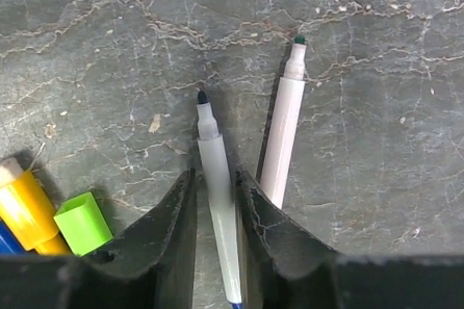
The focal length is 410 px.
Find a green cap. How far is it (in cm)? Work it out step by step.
Location: (79, 220)
Edges: (62, 234), (101, 214)
Size in pixels = sqrt((101 - 62)^2 + (234 - 214)^2) = 44 px
Real size: about 1.4 cm
Distance from the camera = focal length * real size / size in pixels = 410 * 1.4 / 44 = 13.0 cm
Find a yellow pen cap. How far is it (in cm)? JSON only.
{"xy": [11, 188], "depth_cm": 13.3}
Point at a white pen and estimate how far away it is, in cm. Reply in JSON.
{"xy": [211, 142], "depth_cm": 14.4}
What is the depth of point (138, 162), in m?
0.149
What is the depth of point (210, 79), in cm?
14.5
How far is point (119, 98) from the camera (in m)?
0.143
